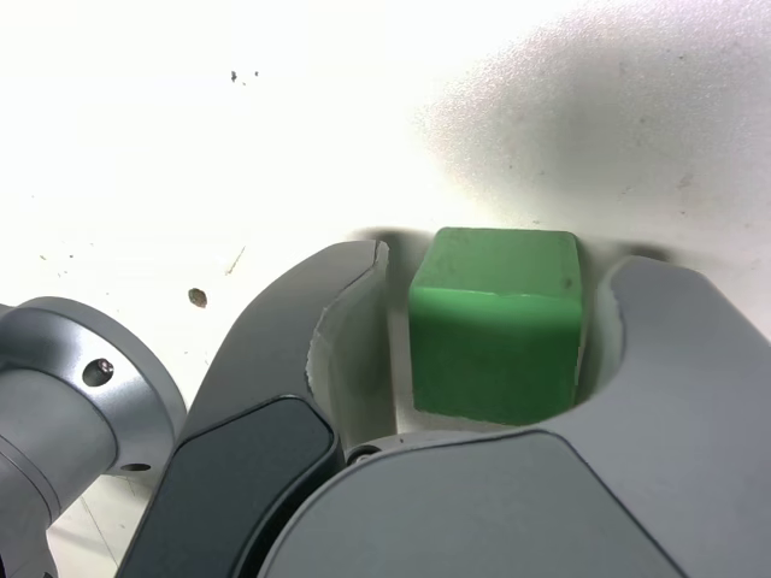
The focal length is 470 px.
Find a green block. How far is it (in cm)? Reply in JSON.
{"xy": [496, 307], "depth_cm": 10.9}
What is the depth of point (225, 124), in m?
0.149
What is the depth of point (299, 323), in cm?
9.0
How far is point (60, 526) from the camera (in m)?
0.338
